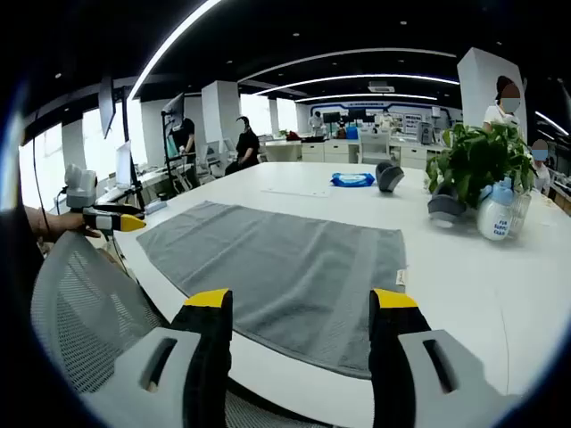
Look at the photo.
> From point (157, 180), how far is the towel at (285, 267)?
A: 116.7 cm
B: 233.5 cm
B
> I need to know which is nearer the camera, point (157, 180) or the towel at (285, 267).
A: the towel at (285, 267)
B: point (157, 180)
A
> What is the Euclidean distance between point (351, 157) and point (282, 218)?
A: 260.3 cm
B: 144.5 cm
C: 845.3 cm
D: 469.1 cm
A
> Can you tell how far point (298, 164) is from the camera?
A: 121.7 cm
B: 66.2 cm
A
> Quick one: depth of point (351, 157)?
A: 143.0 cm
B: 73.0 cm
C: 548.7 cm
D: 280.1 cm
D
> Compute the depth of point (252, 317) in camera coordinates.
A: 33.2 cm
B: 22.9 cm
B
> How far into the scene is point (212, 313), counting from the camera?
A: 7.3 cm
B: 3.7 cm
A
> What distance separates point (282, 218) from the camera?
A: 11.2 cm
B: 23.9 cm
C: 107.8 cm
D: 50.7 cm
D
